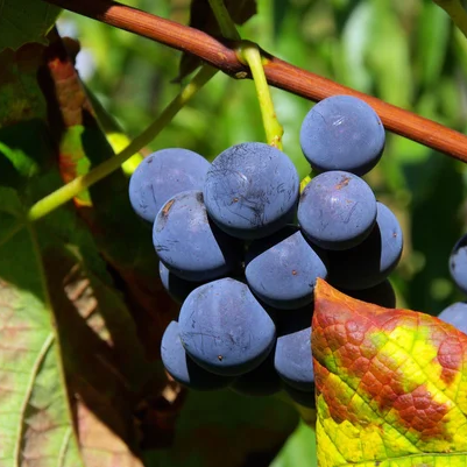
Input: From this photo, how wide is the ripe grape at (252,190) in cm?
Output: Somewhere near 1.5 cm.
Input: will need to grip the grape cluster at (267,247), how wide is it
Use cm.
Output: The grape cluster at (267,247): about 4.6 cm.
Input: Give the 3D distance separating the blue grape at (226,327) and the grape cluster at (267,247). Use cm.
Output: That's roughly 1.4 cm.
